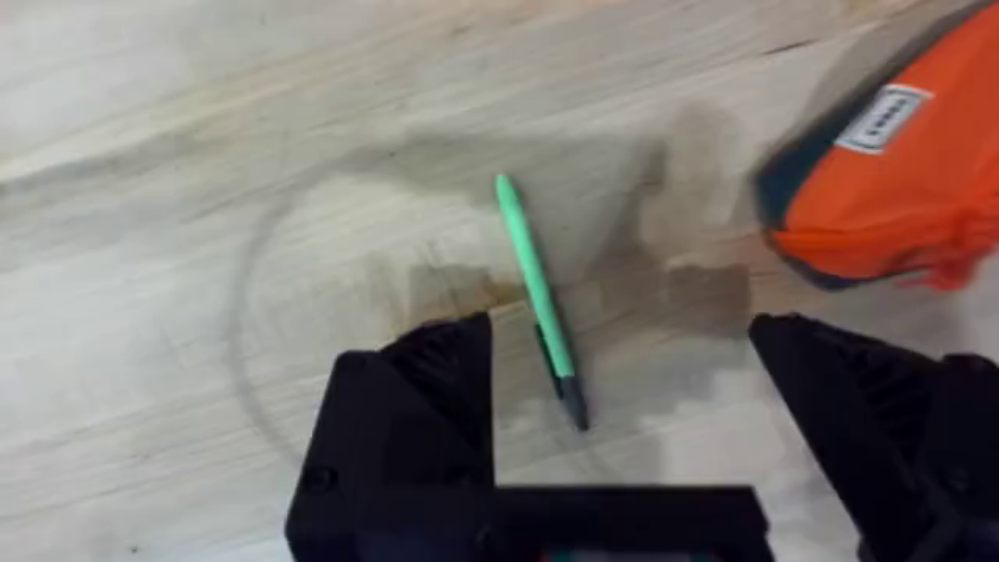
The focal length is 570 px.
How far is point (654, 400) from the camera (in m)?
0.320
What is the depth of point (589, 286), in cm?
31.2
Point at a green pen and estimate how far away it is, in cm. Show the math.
Position in the image: (556, 350)
Edge pixels: (501, 174), (582, 430)
Apparent size = √((582 − 501)² + (430 − 174)²) = 269 px
Actual size ≈ 14.7 cm
Distance = focal length × actual size ÷ apparent size = 570 × 14.7 ÷ 269 = 31.1 cm
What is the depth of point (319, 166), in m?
0.302
